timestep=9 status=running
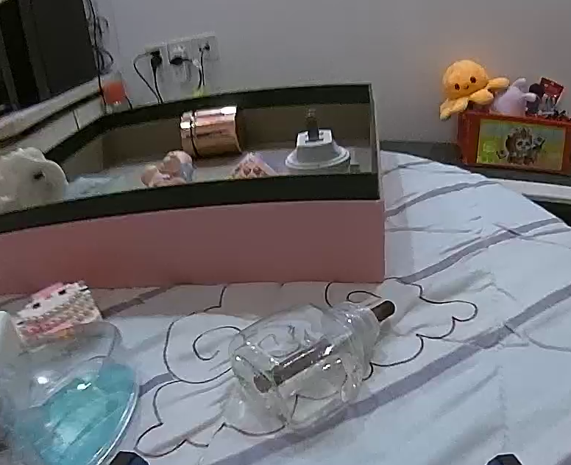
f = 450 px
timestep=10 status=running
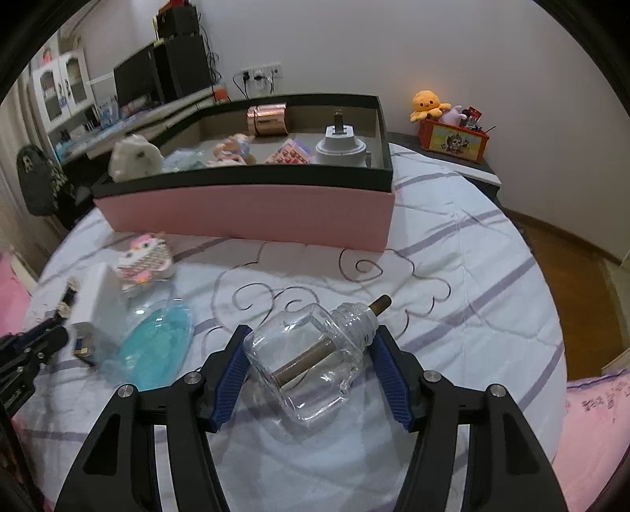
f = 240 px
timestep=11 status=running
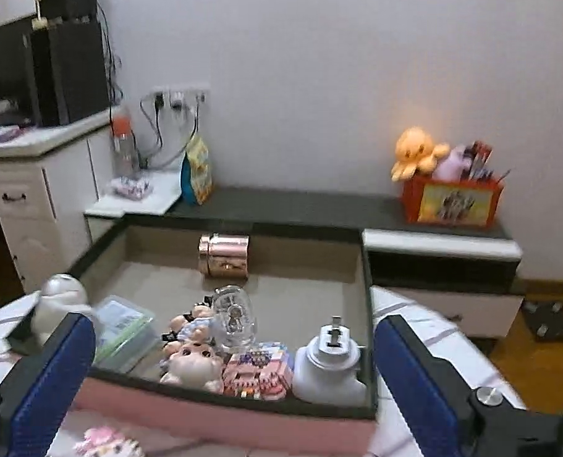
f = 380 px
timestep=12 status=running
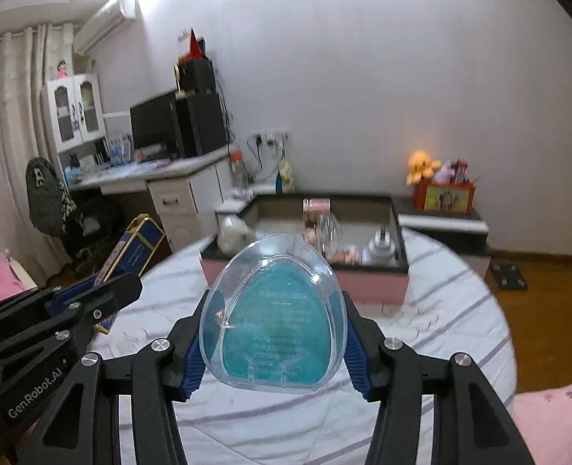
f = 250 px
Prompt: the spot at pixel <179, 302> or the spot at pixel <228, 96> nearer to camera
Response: Pretty sure it's the spot at pixel <179, 302>.

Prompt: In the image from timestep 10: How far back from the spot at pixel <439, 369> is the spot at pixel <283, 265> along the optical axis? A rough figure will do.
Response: I'd say 49 mm.

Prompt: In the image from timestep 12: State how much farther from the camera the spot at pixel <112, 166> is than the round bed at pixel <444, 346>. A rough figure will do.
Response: Depth difference is 1589 mm.

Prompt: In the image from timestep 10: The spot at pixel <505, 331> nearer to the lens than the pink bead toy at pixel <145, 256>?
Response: Yes.

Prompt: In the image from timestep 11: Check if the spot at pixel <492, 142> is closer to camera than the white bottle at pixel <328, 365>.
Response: No.

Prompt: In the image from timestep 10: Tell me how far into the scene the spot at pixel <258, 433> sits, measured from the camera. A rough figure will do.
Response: The depth is 87 mm.

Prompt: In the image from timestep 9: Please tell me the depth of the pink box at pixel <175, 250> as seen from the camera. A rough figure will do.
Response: Roughly 227 mm.

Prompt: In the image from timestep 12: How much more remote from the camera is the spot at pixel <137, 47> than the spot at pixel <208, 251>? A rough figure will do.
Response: My estimate is 978 mm.

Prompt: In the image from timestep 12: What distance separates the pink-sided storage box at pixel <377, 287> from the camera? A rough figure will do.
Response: Looks like 276 mm.

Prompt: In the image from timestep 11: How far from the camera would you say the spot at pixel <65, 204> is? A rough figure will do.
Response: 1051 mm or so.

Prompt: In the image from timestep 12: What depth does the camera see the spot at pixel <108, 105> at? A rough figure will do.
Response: The spot at pixel <108, 105> sits about 1646 mm away.

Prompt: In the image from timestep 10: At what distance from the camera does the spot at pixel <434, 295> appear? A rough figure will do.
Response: Roughly 124 mm from the viewpoint.

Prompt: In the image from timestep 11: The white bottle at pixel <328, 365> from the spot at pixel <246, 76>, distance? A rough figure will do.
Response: About 1178 mm apart.

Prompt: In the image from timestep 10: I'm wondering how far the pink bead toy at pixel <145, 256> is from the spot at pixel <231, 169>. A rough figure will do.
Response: approx 80 mm

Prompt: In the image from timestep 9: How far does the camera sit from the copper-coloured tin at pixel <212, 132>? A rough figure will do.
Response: 383 mm.

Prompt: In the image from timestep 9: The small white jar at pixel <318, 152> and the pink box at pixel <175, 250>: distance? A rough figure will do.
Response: Around 90 mm, point to point.

